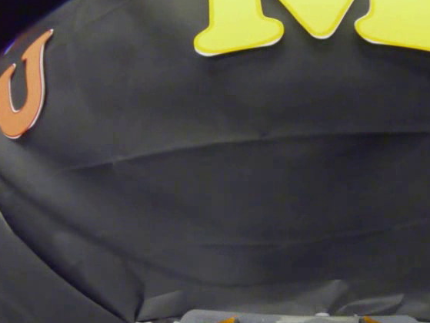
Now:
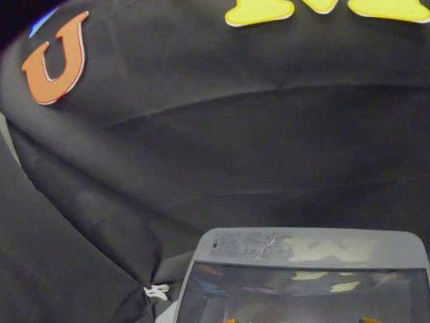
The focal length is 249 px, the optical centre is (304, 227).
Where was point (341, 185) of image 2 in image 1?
[331, 237]
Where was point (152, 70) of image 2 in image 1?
[116, 109]
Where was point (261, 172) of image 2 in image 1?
[244, 225]
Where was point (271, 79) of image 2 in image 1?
[252, 124]
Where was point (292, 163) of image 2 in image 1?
[278, 217]
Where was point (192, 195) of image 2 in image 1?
[171, 244]
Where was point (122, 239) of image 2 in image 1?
[104, 278]
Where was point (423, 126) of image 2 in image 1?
[425, 175]
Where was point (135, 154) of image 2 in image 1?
[108, 201]
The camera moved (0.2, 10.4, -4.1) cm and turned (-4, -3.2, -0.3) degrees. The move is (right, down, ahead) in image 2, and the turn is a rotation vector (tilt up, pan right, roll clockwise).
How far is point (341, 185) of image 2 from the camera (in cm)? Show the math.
Match in image 1: (331, 237)
Lens distortion: too large to triangulate
Depth by eye ≈ 59.0 cm
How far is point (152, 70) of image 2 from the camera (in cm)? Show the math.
Match in image 1: (116, 109)
Lens distortion: too large to triangulate
Depth by eye ≈ 30.6 cm
